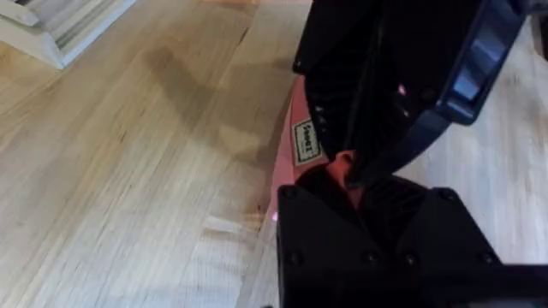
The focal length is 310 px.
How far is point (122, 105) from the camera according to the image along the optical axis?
0.301 metres

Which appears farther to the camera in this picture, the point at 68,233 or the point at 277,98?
the point at 277,98

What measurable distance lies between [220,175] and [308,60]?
0.154 meters

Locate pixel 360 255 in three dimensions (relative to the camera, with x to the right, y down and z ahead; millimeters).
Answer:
(33, 37, 118)

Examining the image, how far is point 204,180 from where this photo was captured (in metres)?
0.280

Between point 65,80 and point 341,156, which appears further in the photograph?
point 65,80

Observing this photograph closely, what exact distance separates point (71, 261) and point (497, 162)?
0.414m

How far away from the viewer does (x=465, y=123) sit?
0.120 meters

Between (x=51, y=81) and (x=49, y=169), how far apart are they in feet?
0.310

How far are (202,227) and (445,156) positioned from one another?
0.848 feet

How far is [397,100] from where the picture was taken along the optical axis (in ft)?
0.427

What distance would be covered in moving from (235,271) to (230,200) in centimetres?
6.0

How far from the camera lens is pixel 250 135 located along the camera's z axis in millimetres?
307

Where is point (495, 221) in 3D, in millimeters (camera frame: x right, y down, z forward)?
(219, 62, 305)

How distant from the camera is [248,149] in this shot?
30.0 cm

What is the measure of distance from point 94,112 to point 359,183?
26.0 cm

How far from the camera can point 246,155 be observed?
297mm

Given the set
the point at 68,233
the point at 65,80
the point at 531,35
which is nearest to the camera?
the point at 68,233

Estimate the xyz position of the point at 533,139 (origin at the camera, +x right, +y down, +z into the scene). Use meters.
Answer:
(0.301, -0.020, 0.359)

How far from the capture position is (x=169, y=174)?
10.95 inches

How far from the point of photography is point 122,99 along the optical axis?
304 millimetres

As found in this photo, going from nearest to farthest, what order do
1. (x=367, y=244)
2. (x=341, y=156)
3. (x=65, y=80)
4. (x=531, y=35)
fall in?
(x=367, y=244) → (x=341, y=156) → (x=65, y=80) → (x=531, y=35)

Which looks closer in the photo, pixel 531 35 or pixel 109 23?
pixel 109 23
